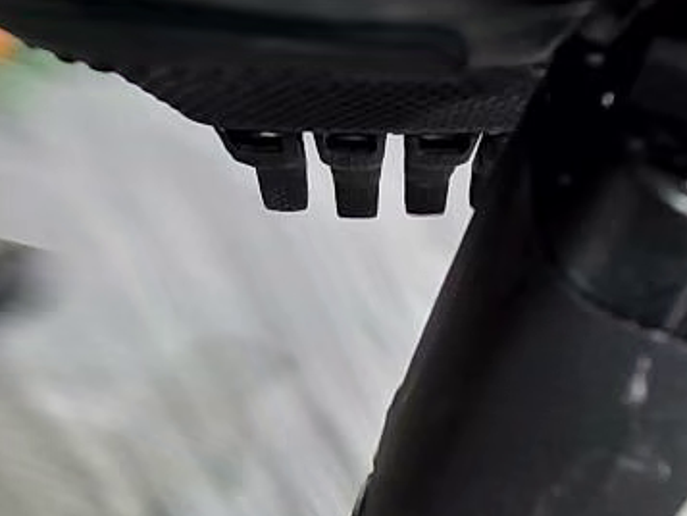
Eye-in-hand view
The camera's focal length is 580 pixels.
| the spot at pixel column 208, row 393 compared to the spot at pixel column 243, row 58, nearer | The spot at pixel column 243, row 58 |
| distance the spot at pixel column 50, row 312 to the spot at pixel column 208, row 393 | 18.0 cm |
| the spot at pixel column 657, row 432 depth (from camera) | 5.4 cm |
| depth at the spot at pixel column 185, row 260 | 67.5 cm |
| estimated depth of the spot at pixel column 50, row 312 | 62.7 cm |
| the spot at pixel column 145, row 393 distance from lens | 65.2 cm |
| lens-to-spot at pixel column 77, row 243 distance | 64.0 cm |
